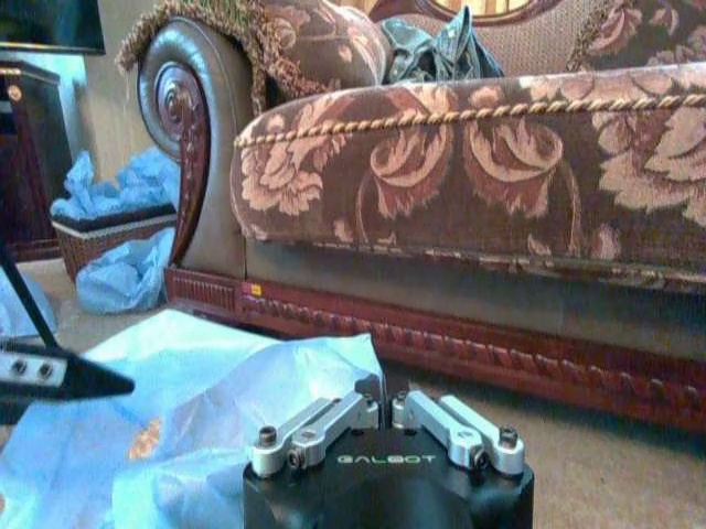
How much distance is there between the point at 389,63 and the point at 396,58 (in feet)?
0.139

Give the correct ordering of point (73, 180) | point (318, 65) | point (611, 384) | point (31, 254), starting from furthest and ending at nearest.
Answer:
1. point (31, 254)
2. point (73, 180)
3. point (318, 65)
4. point (611, 384)

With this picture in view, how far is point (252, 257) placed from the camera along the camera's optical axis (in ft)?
2.750

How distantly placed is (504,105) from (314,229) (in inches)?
13.64

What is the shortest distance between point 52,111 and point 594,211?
2402 mm

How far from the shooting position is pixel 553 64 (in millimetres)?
1194

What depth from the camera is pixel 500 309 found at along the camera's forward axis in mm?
639

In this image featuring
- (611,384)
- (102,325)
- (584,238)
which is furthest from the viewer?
(102,325)

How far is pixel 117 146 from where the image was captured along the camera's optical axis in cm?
206.7

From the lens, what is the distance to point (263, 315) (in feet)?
2.793

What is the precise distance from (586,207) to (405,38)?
1.045m

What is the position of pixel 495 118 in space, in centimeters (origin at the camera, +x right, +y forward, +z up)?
(20.4, 52.3, 16.9)

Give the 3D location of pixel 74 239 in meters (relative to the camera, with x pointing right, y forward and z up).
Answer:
(-0.940, 1.189, 0.082)

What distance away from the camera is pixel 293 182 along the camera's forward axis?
0.660m

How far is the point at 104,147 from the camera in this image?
2026 mm

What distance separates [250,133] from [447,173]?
0.391m

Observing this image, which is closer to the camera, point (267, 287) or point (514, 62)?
point (267, 287)

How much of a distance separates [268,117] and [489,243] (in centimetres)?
45.0

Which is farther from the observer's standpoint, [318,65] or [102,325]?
[102,325]

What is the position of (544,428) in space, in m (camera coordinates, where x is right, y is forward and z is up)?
(0.360, 0.684, -0.224)

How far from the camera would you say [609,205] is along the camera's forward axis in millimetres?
466

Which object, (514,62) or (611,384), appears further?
(514,62)

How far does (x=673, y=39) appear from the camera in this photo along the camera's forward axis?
2.930 feet
